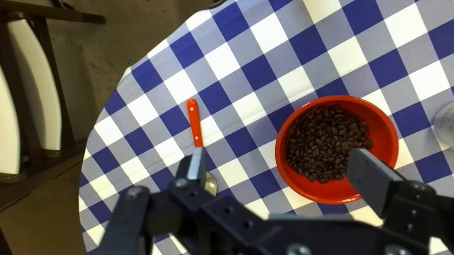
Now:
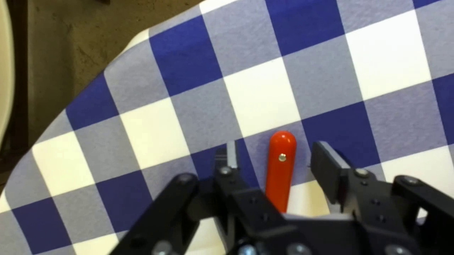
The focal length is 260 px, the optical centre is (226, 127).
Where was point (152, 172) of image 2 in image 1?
[146, 126]
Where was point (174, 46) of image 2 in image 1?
[141, 73]
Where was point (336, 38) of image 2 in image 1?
[202, 58]
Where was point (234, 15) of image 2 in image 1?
[161, 56]
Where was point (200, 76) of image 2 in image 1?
[154, 83]
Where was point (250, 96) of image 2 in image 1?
[176, 87]
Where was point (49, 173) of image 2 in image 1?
[104, 136]
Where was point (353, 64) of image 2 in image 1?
[210, 66]
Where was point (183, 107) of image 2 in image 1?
[151, 97]
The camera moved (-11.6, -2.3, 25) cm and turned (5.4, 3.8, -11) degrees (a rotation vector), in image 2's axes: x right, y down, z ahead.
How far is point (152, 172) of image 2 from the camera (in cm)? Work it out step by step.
Same point in image 1: (146, 126)
Lens distortion: small
Without the rotation = (146, 126) rotated by (-5.4, -3.8, 11) degrees = (126, 133)
Disparity in y = 133 - 172 = -39 px
Pixels from centre = 133 - 127 = 6 px
Depth = (focal length * move down - pixels from centre * move ahead) / disparity = (260 * (-2.3) - 6 * 25) / (-39) = (-598 - 150) / (-39) = -748 / (-39) = 19.2 cm
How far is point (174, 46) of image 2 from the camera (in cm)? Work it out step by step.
Same point in image 1: (141, 73)
Lens distortion: small
Without the rotation = (141, 73) rotated by (-5.4, -3.8, 11) degrees = (133, 80)
Disparity in x = 133 - 174 = -41 px
Pixels from centre = 133 - 226 = -93 px
Depth = (focal length * move right - pixels from centre * move ahead) / disparity = (260 * (-11.6) - (-93) * 25) / (-41) = (-3016 - (-2325)) / (-41) = -691 / (-41) = 16.9 cm
